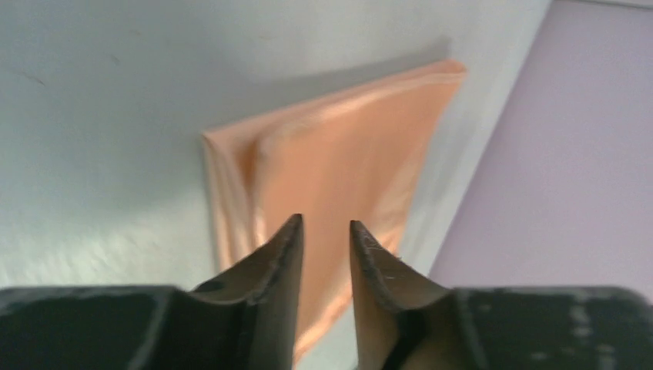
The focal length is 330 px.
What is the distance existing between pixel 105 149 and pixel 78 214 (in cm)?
2.2

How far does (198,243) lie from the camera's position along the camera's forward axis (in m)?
0.144

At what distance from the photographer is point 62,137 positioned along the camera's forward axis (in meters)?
0.088

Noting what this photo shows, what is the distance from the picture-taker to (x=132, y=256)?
0.121 meters

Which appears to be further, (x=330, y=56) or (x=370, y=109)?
(x=370, y=109)

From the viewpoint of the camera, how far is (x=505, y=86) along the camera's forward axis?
1.832 feet

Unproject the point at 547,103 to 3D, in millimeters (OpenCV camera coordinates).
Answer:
(431, -163, 644)

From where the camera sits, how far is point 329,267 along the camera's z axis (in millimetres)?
266

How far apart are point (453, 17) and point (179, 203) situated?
0.810ft

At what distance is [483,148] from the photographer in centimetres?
65.4

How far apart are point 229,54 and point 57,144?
0.060 metres

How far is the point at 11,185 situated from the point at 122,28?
0.162 ft

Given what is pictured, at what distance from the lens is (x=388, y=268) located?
0.288ft

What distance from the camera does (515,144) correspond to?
68.7 centimetres

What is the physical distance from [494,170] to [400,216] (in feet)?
1.485

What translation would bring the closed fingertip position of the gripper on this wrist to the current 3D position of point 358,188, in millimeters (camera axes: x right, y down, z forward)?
(24, -16, 94)

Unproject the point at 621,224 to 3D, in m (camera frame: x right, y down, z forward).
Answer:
(0.540, 0.070, 0.602)

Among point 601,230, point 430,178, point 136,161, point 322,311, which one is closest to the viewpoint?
point 136,161

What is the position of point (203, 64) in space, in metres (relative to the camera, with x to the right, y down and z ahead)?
(-0.042, -0.041, 0.110)

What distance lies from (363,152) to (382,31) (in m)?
0.074

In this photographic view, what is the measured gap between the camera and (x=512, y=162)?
69.4 centimetres

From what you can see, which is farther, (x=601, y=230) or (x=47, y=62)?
(x=601, y=230)

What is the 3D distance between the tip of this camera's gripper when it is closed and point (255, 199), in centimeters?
3.4

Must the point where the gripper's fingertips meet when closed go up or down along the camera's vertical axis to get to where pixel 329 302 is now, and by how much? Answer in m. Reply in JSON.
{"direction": "down", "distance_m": 0.090}

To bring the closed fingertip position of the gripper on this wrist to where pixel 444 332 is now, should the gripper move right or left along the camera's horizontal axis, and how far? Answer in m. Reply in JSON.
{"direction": "right", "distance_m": 0.016}

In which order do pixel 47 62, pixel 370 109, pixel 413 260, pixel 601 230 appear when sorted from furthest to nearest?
1. pixel 601 230
2. pixel 413 260
3. pixel 370 109
4. pixel 47 62

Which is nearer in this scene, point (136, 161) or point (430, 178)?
point (136, 161)
